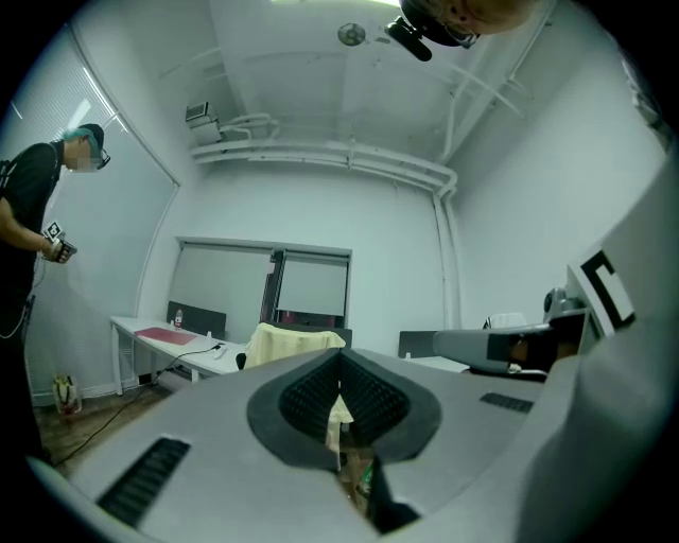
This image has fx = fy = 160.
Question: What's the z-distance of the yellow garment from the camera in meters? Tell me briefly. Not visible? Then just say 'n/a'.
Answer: 0.48 m.

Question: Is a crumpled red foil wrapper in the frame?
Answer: No.

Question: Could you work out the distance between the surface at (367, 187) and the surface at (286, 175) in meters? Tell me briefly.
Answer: Around 1.02 m.

